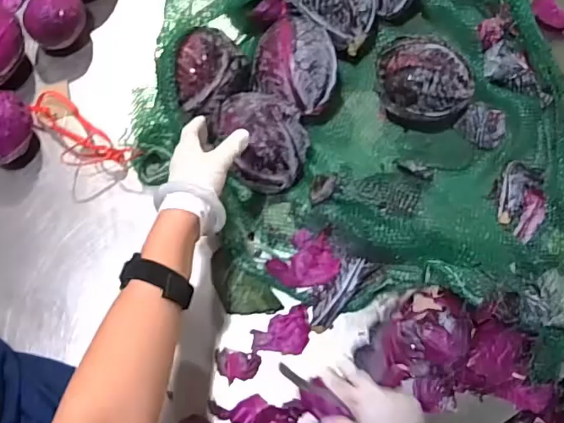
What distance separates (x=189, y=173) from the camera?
19.52 inches

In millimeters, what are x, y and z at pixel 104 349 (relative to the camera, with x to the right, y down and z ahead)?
(-134, 111, 380)

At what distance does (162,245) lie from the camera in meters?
0.449

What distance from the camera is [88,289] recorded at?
618 mm

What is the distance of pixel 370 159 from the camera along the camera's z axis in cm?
68.0

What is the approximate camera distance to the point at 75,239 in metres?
0.639

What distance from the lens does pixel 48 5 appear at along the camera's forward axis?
66.6 centimetres

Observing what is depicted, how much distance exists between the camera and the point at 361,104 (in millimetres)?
720

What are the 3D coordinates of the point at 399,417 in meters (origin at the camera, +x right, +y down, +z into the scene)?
(0.126, 0.216, 0.502)

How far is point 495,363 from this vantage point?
0.539m

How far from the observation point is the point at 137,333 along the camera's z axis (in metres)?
0.396
